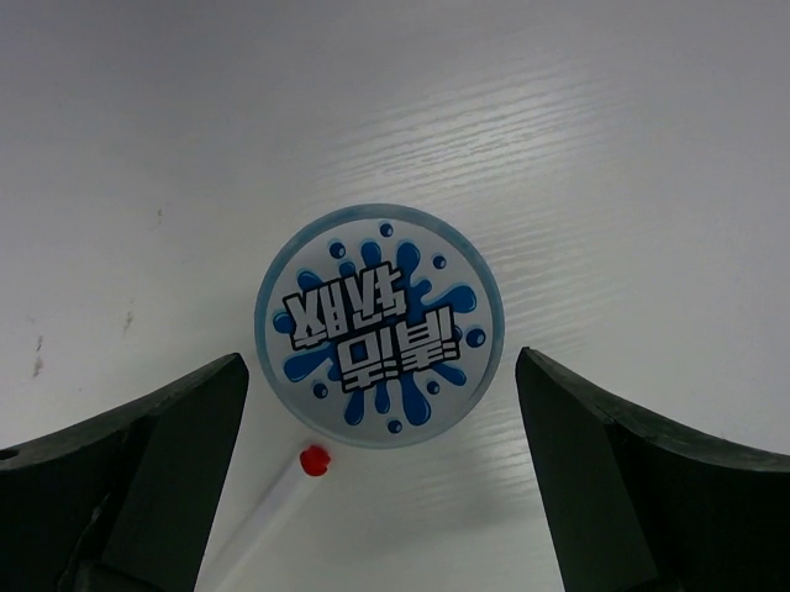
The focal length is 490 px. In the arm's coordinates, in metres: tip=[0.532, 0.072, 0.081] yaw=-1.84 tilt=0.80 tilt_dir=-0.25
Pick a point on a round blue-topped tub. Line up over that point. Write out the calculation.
Round blue-topped tub: at (378, 323)
Going straight down, the gripper lands at: (380, 362)
Gap right in the image ≈ 0.001 m
Gap up in the image ≈ 0.014 m
Image right, in the arm's axes = (cos(yaw), sin(yaw)) = (cos(-1.84), sin(-1.84)) = (-0.266, -0.964)
Image up, in the arm's axes = (-sin(yaw), cos(yaw)) = (0.964, -0.266)
Move = gap right × image right + gap up × image up = 0.001 × (-0.266, -0.964) + 0.014 × (0.964, -0.266) = (0.013, -0.005) m
Target = tip + move = (0.532, 0.072) + (0.013, -0.005) = (0.545, 0.067) m
Length of the move = √(0.013² + (-0.005)²) = 0.014 m
Lined up before the move (within 0.02 m)? 0.014 < 0.02, so yes
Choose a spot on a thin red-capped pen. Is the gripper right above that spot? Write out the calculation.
Thin red-capped pen: at (278, 500)
Going straight down, the gripper lands at: (380, 362)
Gap right in the image ≈ -0.047 m
Gap up in the image ≈ -0.069 m
Image right, in the arm's axes = (cos(yaw), sin(yaw)) = (cos(-1.84), sin(-1.84)) = (-0.266, -0.964)
Image up, in the arm's axes = (-sin(yaw), cos(yaw)) = (0.964, -0.266)
Move = gap right × image right + gap up × image up = -0.047 × (-0.266, -0.964) + (-0.069) × (0.964, -0.266) = (-0.054, 0.064) m
Target = tip + move = (0.532, 0.072) + (-0.054, 0.064) = (0.478, 0.136) m
Length of the move = √((-0.054)² + 0.064²) = 0.084 m
Lined up (within 0.02 m)? 0.084 ≥ 0.02, so no
